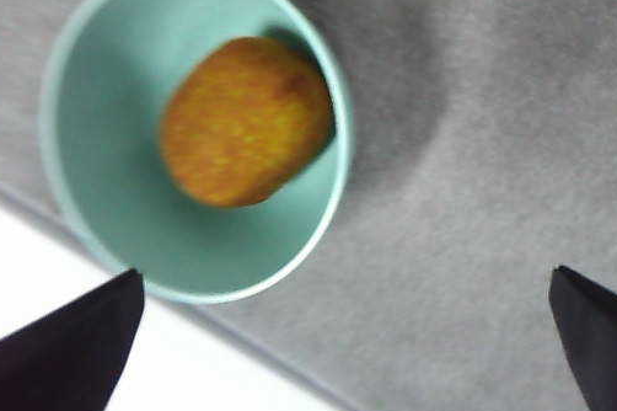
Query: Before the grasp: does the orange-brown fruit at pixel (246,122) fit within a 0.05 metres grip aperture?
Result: nope
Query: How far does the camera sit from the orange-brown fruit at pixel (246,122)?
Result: approx. 19.6 centimetres
